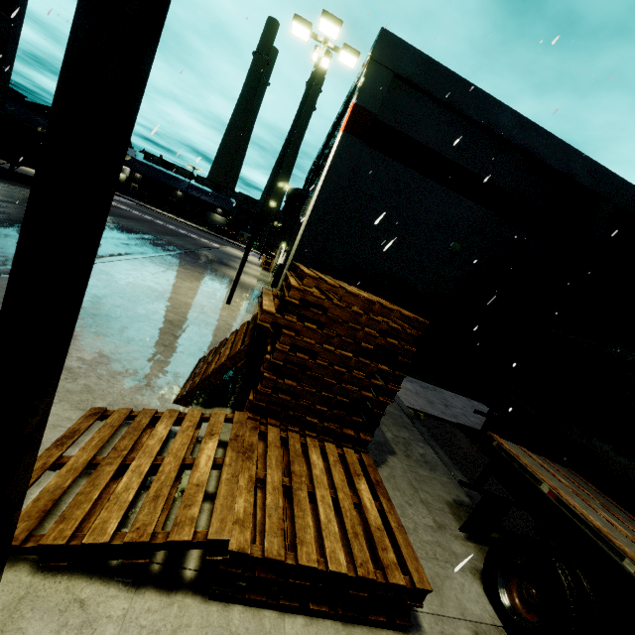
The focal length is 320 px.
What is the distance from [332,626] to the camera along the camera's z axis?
9.29ft

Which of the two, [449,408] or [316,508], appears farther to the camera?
[449,408]

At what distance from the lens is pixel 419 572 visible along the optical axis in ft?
10.1

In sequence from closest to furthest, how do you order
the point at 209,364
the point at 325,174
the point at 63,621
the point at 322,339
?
the point at 63,621 < the point at 322,339 < the point at 209,364 < the point at 325,174

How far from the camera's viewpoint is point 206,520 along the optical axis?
3295mm

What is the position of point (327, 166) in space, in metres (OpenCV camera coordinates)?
(0.38, -5.51, 11.56)

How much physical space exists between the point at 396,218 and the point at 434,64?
5.28 meters

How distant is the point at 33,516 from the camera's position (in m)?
2.49

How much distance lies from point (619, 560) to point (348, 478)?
9.38ft

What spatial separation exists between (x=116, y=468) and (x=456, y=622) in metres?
3.86

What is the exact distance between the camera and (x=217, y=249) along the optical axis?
3266 centimetres

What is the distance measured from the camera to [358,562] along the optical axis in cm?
291

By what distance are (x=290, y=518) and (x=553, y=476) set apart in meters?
3.93

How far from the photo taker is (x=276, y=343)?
4.43m

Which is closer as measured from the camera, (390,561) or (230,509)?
(230,509)

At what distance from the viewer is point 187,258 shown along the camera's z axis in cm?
1906

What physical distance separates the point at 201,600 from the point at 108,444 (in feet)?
6.69

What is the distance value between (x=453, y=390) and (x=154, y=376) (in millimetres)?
13129

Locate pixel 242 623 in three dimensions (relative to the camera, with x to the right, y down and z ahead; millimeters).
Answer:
(-607, 2482, 2574)

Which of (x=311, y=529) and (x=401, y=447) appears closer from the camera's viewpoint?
(x=311, y=529)

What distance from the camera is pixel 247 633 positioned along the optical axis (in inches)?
99.4

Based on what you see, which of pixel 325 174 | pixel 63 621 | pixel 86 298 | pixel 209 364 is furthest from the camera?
pixel 325 174

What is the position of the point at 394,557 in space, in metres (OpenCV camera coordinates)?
(0.76, 2.36, 3.13)
